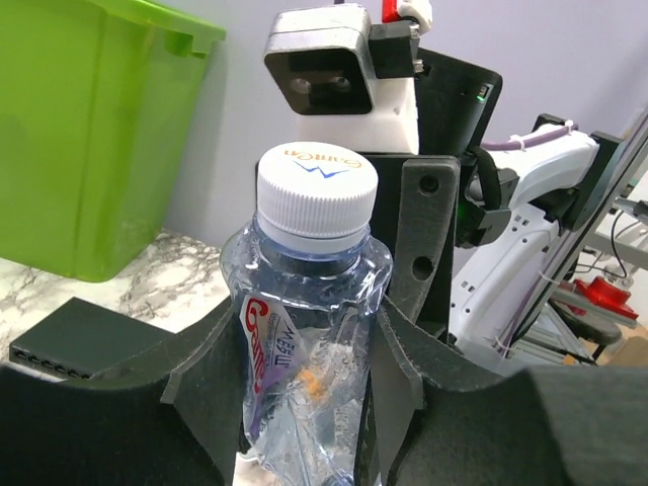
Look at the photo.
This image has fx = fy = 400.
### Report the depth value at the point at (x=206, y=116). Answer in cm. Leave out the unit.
72.3

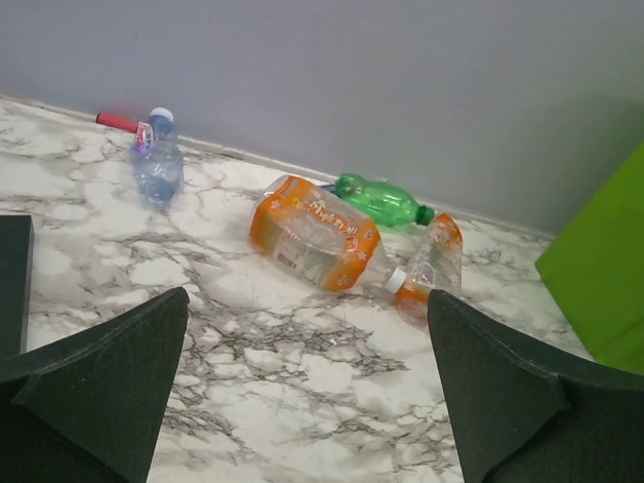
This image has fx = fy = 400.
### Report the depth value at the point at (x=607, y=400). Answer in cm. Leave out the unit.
5.4

